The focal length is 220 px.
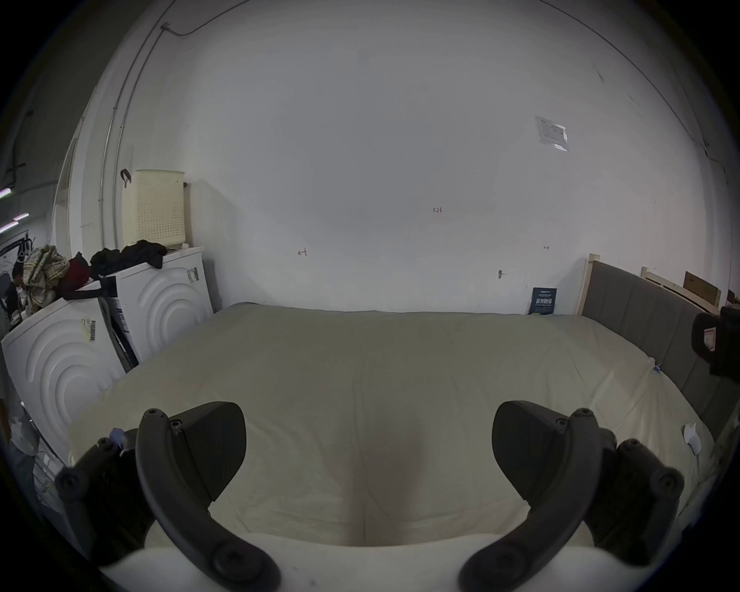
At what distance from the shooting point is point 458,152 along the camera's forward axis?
0.79 m

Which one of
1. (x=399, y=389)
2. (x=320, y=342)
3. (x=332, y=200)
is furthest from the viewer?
(x=332, y=200)

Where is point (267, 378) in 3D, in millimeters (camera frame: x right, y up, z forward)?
(-281, -224, 533)

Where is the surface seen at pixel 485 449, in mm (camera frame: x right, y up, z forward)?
(225, -297, 321)

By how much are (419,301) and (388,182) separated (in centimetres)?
57.4

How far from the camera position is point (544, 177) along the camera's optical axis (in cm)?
75.3

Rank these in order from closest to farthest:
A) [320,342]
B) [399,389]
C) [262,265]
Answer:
[399,389] → [320,342] → [262,265]

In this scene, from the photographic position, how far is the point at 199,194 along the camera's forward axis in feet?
3.25

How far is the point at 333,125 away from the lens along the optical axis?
0.81 metres

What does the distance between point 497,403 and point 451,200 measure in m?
0.82

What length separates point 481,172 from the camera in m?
0.81

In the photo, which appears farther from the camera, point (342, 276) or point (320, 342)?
point (342, 276)

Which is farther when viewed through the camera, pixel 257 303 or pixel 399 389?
pixel 257 303

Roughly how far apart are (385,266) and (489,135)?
2.703ft

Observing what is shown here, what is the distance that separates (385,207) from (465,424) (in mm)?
865

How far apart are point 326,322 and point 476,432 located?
67.9 centimetres

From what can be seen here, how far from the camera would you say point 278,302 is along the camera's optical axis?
113.8cm

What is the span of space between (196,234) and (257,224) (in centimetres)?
52.2

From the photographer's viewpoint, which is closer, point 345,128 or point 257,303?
point 345,128

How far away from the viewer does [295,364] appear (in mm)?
603

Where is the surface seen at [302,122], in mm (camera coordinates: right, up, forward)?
(-329, 852, 813)

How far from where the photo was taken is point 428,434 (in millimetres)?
378

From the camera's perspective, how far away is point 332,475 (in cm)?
29.4
